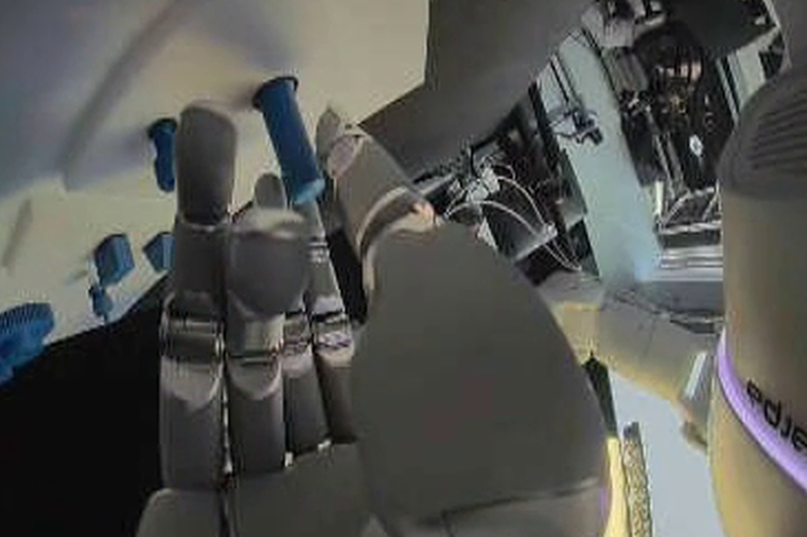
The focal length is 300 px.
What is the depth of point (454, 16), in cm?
15.2
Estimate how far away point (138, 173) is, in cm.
10.6
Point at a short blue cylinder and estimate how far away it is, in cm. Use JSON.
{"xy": [299, 169], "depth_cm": 11.4}
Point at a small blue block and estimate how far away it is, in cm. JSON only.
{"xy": [111, 257], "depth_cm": 12.3}
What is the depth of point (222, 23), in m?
0.077
